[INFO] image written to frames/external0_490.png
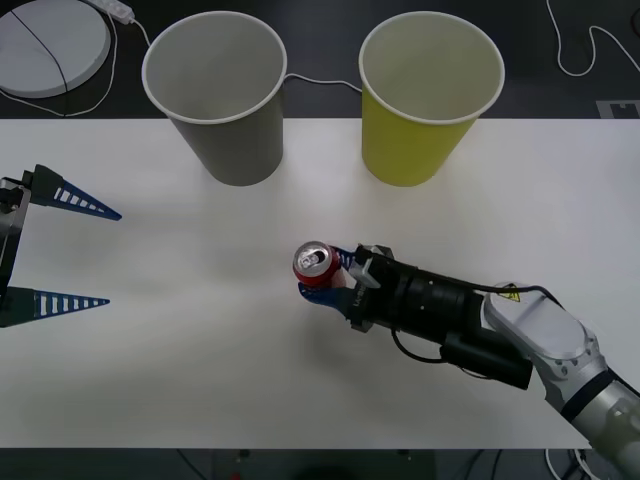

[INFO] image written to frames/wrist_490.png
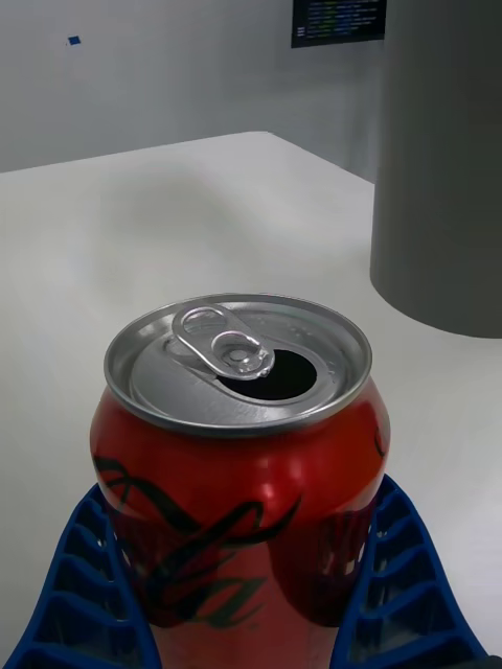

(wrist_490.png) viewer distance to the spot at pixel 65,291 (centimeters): 37.5
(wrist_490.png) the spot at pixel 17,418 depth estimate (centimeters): 26.0
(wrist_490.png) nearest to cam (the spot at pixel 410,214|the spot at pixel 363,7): spot at pixel 410,214
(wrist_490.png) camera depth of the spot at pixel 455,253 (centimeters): 27.8
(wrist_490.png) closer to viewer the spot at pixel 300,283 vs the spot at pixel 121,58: spot at pixel 300,283
